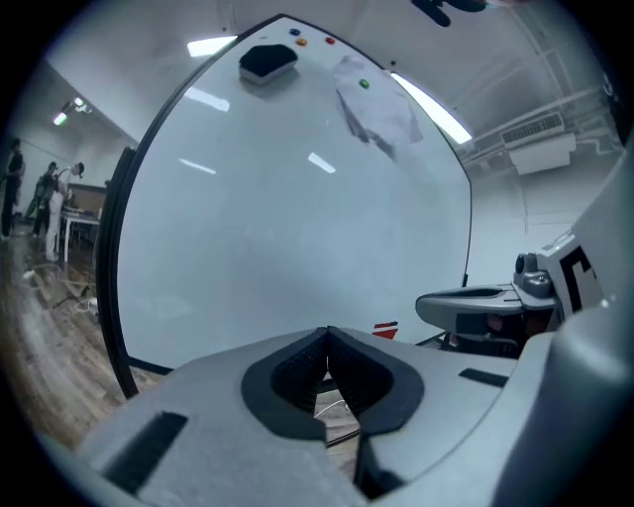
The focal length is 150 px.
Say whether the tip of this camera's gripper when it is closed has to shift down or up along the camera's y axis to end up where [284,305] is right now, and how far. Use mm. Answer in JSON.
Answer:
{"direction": "down", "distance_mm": 28}

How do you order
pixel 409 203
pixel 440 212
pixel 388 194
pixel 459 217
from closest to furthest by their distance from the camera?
pixel 388 194
pixel 409 203
pixel 440 212
pixel 459 217

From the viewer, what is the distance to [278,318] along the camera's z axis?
0.224m

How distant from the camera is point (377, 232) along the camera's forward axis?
0.295 m

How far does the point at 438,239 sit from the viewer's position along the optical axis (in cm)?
43.1

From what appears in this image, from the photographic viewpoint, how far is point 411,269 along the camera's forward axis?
1.209ft

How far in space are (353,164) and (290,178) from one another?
4.99 inches

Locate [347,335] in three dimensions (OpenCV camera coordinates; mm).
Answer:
(18, 57, 97)

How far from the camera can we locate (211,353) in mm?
179

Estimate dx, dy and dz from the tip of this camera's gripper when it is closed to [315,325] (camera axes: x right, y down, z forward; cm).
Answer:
(-1.8, 7.5, 14.6)

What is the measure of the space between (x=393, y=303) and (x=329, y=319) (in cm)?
19.0

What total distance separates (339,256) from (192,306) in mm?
241

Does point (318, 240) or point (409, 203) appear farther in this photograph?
point (409, 203)

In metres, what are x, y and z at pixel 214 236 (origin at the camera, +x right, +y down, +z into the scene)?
(-0.140, -0.024, 0.172)

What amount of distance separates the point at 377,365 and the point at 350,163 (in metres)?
0.293

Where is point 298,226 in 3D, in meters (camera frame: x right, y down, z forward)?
(-0.034, -0.042, 0.222)

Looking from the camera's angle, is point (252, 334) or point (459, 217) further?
point (459, 217)

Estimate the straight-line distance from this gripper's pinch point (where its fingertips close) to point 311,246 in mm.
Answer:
144

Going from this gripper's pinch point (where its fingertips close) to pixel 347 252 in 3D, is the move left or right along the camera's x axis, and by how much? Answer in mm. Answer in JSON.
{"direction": "right", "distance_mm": 39}

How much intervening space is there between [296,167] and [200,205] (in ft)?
0.481

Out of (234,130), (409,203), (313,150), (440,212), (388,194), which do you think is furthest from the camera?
(440,212)

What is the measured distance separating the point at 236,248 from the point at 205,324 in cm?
12.3

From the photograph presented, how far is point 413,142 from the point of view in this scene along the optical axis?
258 mm

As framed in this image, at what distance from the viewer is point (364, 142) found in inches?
10.18

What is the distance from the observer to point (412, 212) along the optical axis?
0.346m

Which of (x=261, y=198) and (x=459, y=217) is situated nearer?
(x=261, y=198)

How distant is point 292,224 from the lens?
8.58 inches
